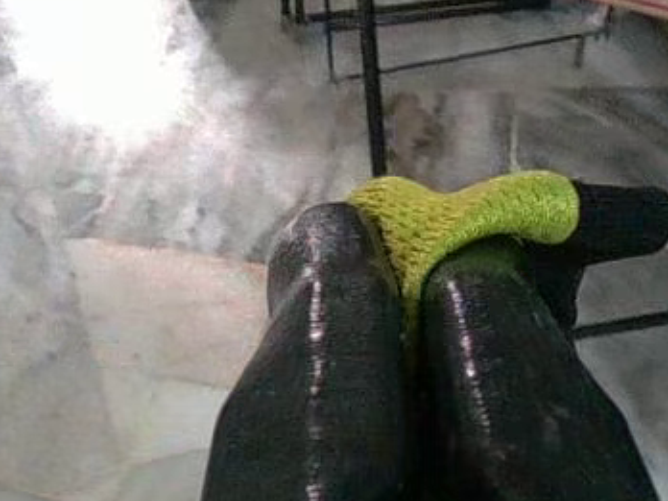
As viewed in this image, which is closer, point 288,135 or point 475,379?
point 475,379

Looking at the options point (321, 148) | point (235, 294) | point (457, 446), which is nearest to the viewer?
point (457, 446)

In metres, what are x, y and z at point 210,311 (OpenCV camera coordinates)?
(-0.158, 0.078, 1.011)

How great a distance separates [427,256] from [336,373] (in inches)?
0.79

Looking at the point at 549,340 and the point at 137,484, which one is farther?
the point at 137,484

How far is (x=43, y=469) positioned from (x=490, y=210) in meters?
0.896

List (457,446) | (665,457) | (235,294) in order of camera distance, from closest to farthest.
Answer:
(457,446) < (665,457) < (235,294)

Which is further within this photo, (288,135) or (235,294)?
(288,135)

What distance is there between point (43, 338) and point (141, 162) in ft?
1.119

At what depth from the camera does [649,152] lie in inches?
47.88

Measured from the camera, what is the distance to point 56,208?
3.754ft

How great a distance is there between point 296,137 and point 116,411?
0.530 metres

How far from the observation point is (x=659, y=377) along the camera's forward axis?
0.936m

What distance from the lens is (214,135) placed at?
125.6cm

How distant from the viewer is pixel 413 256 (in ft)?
0.259

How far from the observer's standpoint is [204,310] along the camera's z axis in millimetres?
1011

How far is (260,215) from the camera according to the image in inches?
44.36

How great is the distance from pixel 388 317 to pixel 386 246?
1.3cm

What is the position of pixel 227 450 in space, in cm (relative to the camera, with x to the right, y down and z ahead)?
(-0.9, 1.6, 6.5)

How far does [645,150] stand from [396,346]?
1.261 meters

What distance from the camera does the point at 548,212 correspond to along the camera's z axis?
90 millimetres

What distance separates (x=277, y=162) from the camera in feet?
3.969

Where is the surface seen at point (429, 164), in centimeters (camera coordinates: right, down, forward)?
(14.7, -13.3, 120.4)
